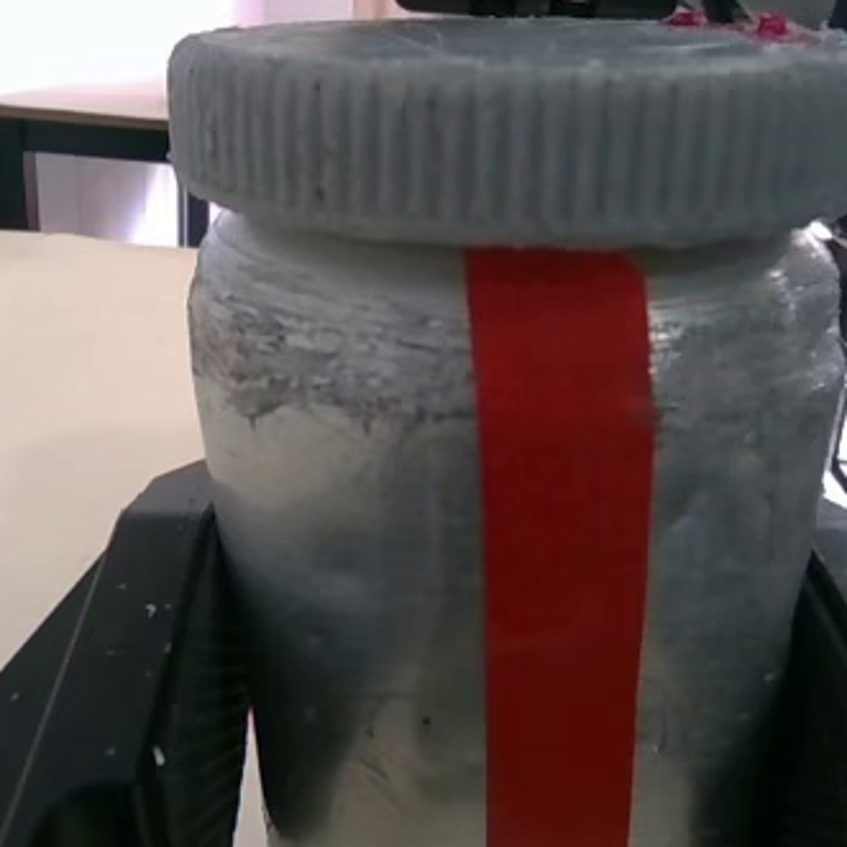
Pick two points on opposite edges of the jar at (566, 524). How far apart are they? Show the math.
True span ≈ 4.2 cm
Edge pixels: (218, 524), (815, 524)
Span in the image = 815 - 218 = 597 px
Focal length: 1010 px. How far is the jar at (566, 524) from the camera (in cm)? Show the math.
Depth = focal length × true span / span in the image = 1010 × 4.2 / 597 = 7.1 cm
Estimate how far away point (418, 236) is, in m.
0.058
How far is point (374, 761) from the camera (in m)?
0.070
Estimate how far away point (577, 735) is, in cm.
6.6
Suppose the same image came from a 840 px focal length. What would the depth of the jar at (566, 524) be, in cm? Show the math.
Depth = focal length × true span / span in the image = 840 × 4.2 / 597 = 5.9 cm
